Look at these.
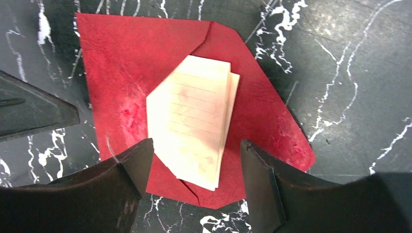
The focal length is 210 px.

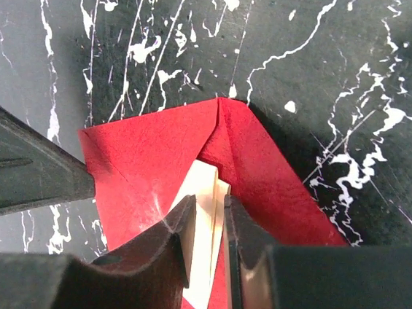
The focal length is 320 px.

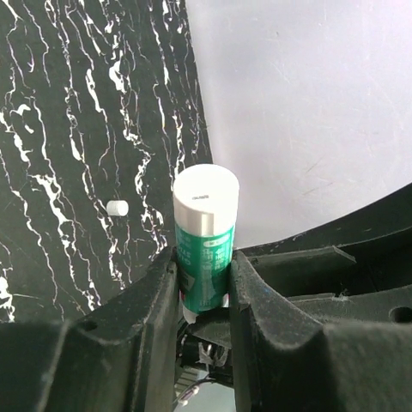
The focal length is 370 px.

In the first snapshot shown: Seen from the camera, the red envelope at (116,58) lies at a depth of 0.166 m.
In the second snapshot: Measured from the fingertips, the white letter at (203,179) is 0.011 m away.
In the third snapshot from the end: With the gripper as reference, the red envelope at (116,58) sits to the left.
